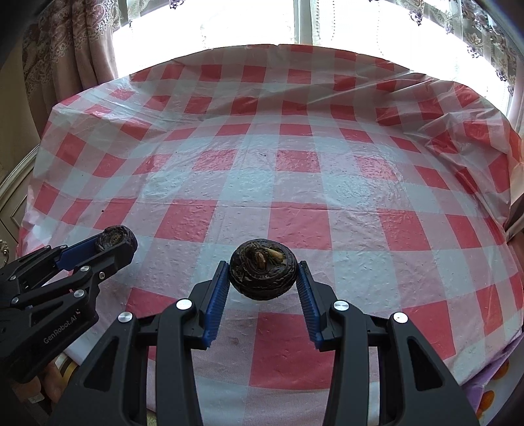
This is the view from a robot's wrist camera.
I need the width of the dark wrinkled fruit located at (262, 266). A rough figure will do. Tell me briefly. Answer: Roughly 4cm.
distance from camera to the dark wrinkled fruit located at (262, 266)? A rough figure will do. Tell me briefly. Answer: I'd say 11cm.
